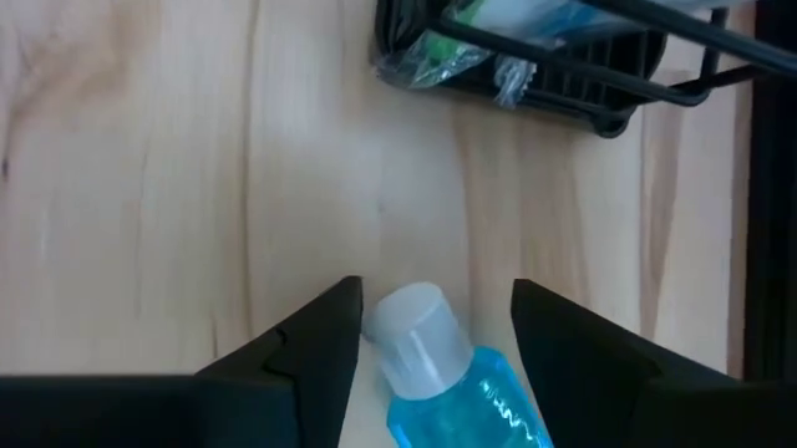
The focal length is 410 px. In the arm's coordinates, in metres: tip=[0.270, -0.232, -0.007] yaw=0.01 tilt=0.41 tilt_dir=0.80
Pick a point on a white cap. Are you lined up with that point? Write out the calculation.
White cap: at (414, 330)
Going straight down, the gripper lands at: (438, 293)
Error right in the image ≈ -0.007 m
Error up in the image ≈ -0.008 m
Image right, in the arm's axes = (cos(yaw), sin(yaw)) = (cos(0.01), sin(0.01)) = (1.000, 0.010)
Image up, in the arm's axes = (-sin(yaw), cos(yaw)) = (-0.010, 1.000)
Move = error right × image right + error up × image up = -0.007 × (1.000, 0.010) + (-0.008) × (-0.010, 1.000) = (-0.007, -0.008) m
Goal = tip + move = (0.270, -0.232) + (-0.007, -0.008) = (0.263, -0.240) m
Length of the move = √((-0.007)² + (-0.008)²) = 0.011 m
Lined up (within 0.02 m)? 0.011 < 0.02, so yes
